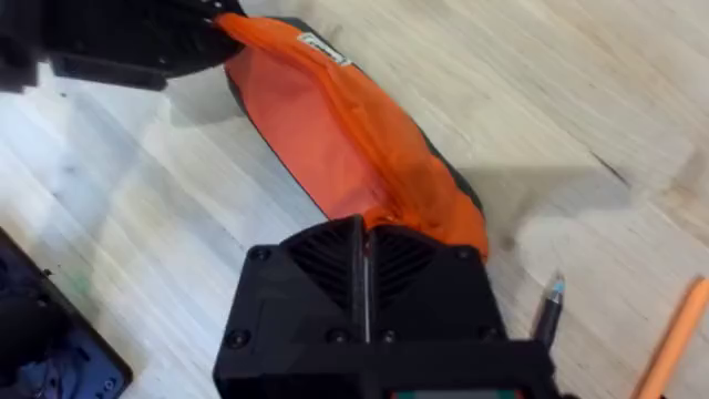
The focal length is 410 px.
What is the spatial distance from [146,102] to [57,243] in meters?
0.15

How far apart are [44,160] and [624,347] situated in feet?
1.60

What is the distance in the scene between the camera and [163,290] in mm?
341

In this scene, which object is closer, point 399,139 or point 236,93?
point 399,139

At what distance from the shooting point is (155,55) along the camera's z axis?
0.20m

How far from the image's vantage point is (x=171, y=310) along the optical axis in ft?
1.12

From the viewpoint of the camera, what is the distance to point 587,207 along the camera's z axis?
0.28 m

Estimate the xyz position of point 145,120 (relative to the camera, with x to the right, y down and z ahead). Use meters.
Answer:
(-0.180, -0.062, 0.341)

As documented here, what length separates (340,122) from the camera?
0.721ft

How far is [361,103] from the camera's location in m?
0.22

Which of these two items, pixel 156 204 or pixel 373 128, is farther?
pixel 156 204

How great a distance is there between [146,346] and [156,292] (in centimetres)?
4.8

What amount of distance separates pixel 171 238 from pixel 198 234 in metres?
0.03

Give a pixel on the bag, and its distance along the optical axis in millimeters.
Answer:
(345, 132), 224 millimeters

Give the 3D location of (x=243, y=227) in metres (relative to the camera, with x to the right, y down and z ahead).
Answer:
(-0.094, 0.028, 0.328)

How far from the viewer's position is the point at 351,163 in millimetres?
231

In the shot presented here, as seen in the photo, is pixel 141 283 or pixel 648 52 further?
pixel 141 283

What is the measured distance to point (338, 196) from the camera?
247 mm
